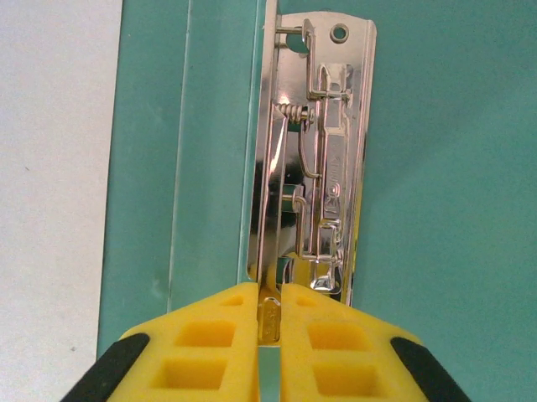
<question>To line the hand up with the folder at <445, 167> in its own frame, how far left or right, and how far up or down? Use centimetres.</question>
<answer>right by 5.5 cm, then up by 3.0 cm</answer>
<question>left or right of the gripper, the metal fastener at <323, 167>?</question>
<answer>right</answer>
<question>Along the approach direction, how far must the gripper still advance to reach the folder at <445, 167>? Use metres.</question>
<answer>0.028 m</answer>
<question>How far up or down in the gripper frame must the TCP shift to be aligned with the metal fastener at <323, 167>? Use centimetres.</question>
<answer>up by 3.3 cm</answer>
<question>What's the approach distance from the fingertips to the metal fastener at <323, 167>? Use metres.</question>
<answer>0.022 m</answer>
